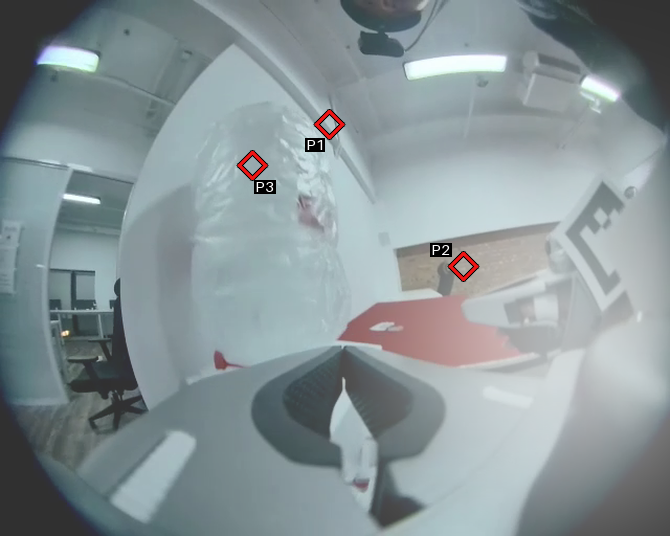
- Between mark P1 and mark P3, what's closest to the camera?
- mark P3
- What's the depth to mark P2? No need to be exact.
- 1.81 metres
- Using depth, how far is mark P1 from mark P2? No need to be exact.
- 2.24 metres
